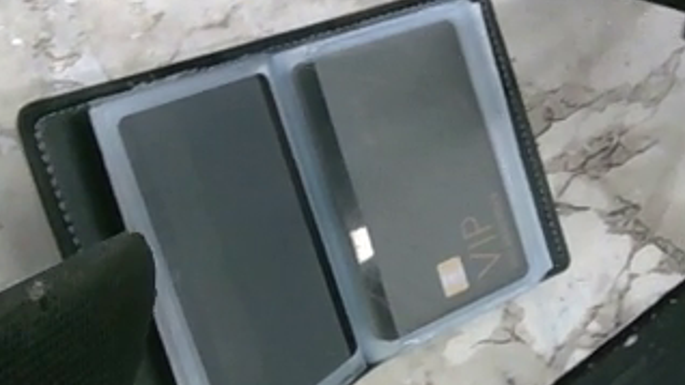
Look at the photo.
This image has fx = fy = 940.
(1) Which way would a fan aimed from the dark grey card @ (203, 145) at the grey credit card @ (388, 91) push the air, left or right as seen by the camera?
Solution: right
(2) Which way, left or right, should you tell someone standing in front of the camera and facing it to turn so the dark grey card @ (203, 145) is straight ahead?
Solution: right
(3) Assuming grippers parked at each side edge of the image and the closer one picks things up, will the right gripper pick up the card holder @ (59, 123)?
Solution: no
